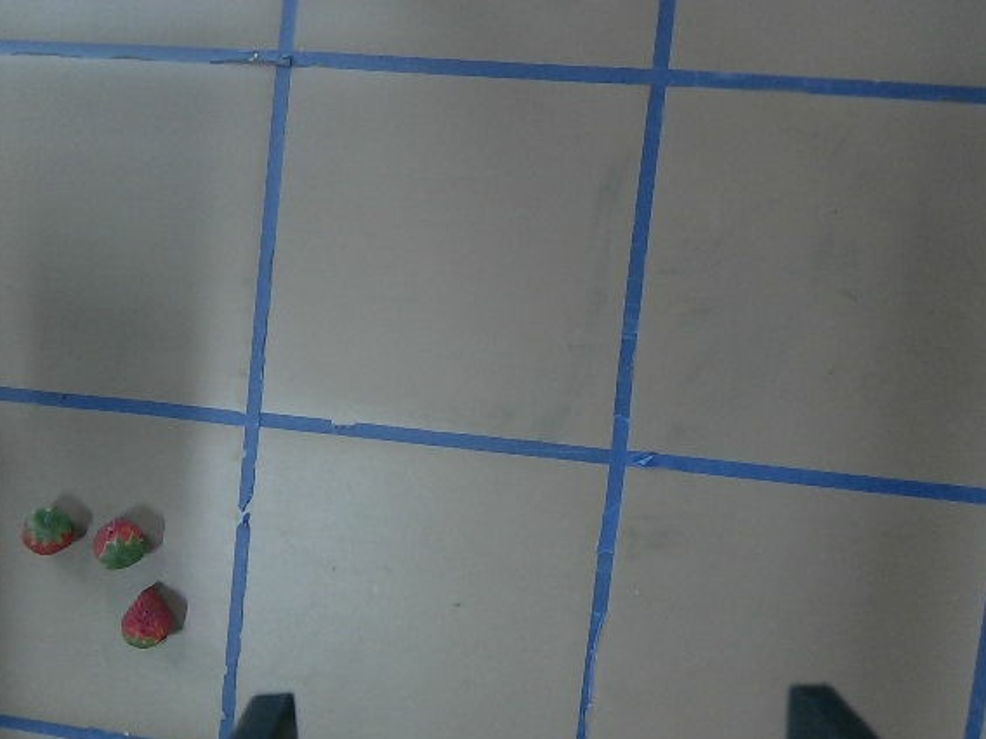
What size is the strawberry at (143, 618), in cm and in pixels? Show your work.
Actual span: about 3.2 cm
Edge pixels: (134, 601), (157, 642)
Span in pixels = sqrt((157 - 134)^2 + (642 - 601)^2) = 47 px
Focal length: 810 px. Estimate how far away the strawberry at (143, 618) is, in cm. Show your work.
Depth = focal length * actual span / span in pixels = 810 * 3.2 / 47 = 55.1 cm
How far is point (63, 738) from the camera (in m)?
0.577
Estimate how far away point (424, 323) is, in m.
0.525
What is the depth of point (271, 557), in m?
0.549
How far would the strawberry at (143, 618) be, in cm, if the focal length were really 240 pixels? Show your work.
Depth = focal length * actual span / span in pixels = 240 * 3.2 / 47 = 16.3 cm
